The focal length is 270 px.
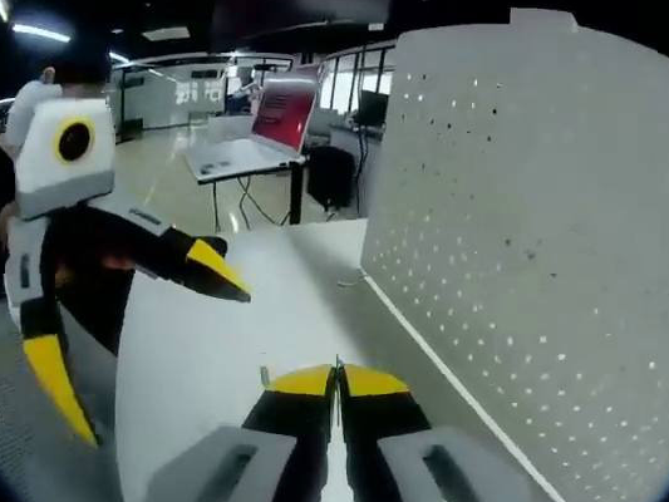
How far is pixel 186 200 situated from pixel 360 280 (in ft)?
9.132

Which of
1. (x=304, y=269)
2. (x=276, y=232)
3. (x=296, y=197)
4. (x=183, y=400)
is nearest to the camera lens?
(x=183, y=400)

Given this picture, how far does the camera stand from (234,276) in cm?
15.9

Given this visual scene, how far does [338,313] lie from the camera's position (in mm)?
361

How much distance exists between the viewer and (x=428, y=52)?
0.223 meters

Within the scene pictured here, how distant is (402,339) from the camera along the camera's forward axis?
0.328 m

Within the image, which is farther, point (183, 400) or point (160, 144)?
point (160, 144)

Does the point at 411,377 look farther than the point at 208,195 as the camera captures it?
No

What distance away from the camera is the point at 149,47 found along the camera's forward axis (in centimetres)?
330.2

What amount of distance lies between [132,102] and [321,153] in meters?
4.972

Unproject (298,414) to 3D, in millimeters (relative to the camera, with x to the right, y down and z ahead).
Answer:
(-11, 49, 67)

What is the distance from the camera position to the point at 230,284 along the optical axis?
0.156 metres

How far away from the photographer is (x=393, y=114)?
1.010 feet

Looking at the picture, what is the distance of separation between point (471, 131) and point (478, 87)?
0.046 meters

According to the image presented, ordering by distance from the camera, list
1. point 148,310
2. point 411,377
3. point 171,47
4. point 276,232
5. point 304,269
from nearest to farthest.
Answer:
point 411,377
point 148,310
point 304,269
point 276,232
point 171,47

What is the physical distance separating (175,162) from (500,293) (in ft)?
15.299

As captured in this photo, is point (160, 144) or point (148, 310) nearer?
point (148, 310)

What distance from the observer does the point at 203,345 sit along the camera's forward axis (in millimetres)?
276

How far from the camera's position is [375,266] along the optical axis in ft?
1.323

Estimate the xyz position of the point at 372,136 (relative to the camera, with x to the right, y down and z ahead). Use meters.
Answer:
(0.365, -1.100, 2.361)

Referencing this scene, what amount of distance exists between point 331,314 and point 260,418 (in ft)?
0.970

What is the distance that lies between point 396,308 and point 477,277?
6.38 inches

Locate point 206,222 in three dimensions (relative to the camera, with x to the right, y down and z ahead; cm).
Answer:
(-117.7, -25.2, 223.0)
